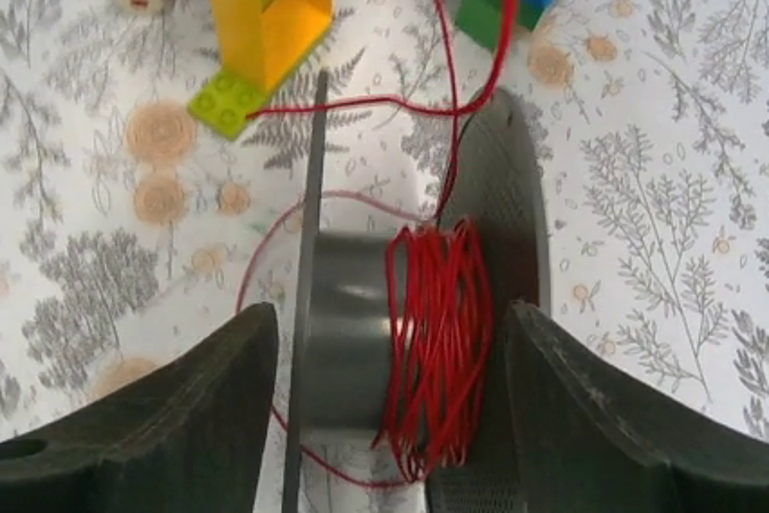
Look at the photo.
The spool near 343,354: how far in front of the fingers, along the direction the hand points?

3.8 centimeters.

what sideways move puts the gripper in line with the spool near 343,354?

Left by 1.7 centimeters.

